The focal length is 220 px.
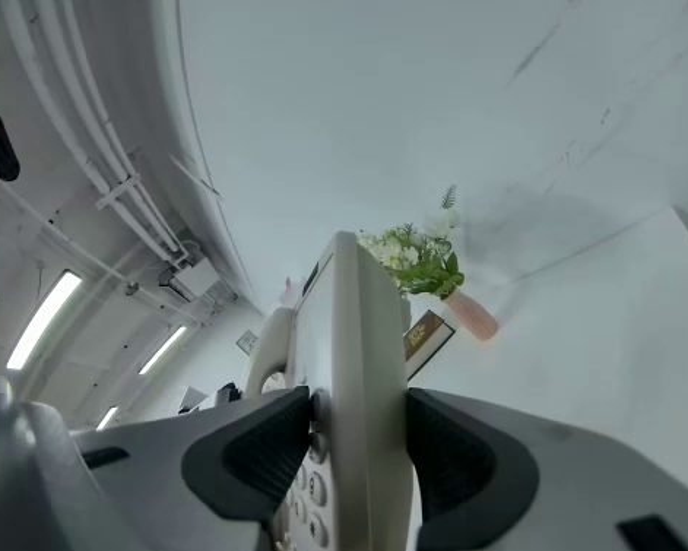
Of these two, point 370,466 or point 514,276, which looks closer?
point 370,466

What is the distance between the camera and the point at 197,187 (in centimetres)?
149.9

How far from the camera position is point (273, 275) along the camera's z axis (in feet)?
6.061

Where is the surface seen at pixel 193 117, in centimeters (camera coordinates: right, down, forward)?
(-73.3, -76.9, 82.8)

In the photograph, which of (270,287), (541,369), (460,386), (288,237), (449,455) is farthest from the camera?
(270,287)

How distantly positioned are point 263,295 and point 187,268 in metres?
1.175

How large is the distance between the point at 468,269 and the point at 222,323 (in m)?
5.560

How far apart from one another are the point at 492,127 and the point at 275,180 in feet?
2.414

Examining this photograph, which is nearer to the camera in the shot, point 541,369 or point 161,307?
point 541,369

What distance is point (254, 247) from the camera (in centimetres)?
161.5

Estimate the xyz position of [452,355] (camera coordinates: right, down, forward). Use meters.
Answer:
(0.253, 0.188, 0.462)

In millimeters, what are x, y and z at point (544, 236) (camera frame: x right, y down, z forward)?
(385, -81, 331)

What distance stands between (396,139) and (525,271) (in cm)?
40.2

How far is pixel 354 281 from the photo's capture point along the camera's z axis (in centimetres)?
10.2

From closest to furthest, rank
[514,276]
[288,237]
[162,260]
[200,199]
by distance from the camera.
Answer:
[514,276] < [288,237] < [200,199] < [162,260]

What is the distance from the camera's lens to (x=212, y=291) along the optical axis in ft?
14.442

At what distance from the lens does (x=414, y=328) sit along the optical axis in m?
0.665

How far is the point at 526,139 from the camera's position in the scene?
0.255 meters

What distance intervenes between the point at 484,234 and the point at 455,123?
237 mm

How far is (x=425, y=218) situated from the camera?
0.304 meters

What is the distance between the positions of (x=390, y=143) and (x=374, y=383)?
0.477 m

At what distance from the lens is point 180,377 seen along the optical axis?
4.113 meters

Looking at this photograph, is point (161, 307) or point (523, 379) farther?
point (161, 307)
